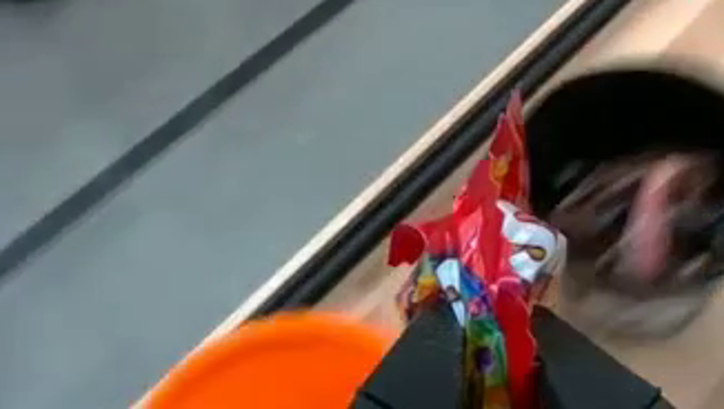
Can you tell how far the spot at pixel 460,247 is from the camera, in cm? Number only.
10.3
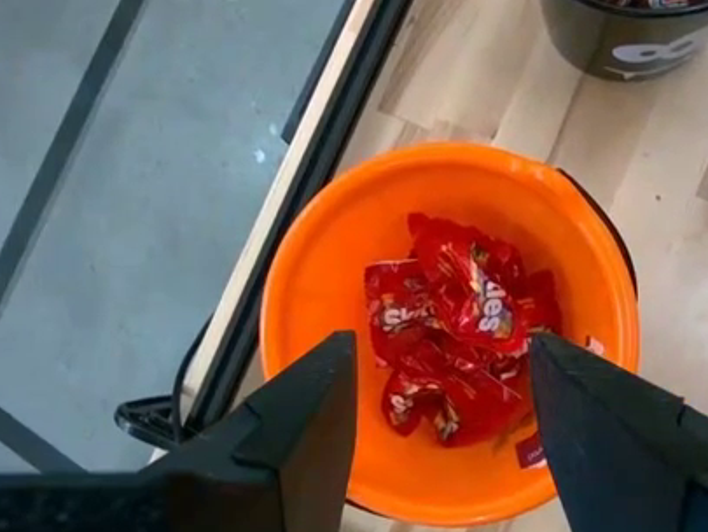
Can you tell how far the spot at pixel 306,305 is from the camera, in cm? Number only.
28.9
